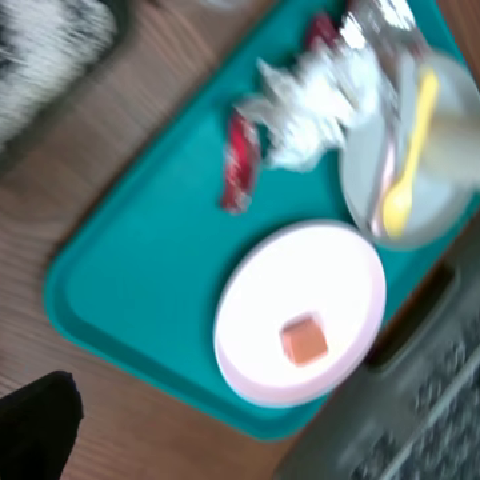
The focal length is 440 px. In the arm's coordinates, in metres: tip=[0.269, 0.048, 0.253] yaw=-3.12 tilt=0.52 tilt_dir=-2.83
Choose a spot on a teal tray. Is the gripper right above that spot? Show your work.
Teal tray: at (140, 271)
Spot straight below the gripper: (108, 187)
Gap right in the image ≈ 0.017 m
Gap up in the image ≈ -0.067 m
Image right, in the arm's axes = (cos(yaw), sin(yaw)) = (cos(-3.12), sin(-3.12)) = (-1.000, -0.022)
Image up, in the arm's axes = (-sin(yaw), cos(yaw)) = (0.022, -1.000)
Move = gap right × image right + gap up × image up = 0.017 × (-1.000, -0.022) + (-0.067) × (0.022, -1.000) = (-0.018, 0.067) m
New position = tip + move = (0.269, 0.048) + (-0.018, 0.067) = (0.251, 0.115) m
Length of the move = √((-0.018)² + 0.067²) = 0.069 m
Lined up (within 0.02 m)? 0.069 ≥ 0.02, so no
